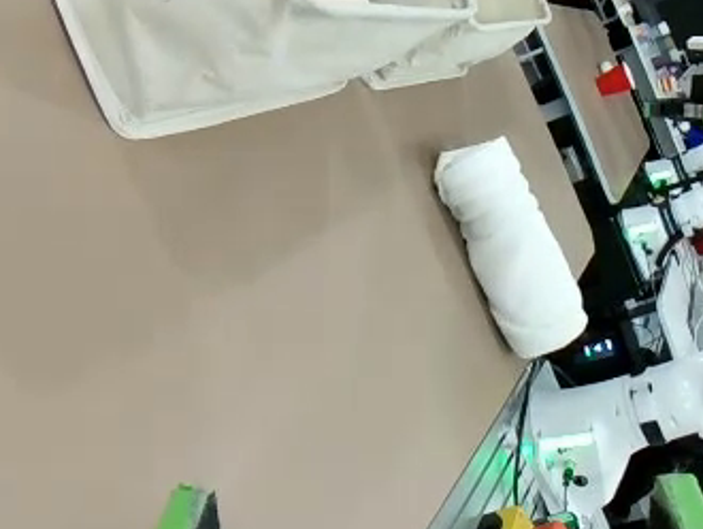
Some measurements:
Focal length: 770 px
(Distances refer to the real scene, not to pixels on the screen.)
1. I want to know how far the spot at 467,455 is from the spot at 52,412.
37.8 cm.
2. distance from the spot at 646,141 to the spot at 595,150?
81.0 cm.
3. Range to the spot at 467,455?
60.5 cm.
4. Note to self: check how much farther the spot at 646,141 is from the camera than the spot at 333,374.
211.3 cm.
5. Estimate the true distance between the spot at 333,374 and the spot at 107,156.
20.0 cm.
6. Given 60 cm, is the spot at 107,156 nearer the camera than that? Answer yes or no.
Yes.
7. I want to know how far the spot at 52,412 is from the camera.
31.3 cm.
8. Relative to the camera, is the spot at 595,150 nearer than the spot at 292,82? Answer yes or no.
No.
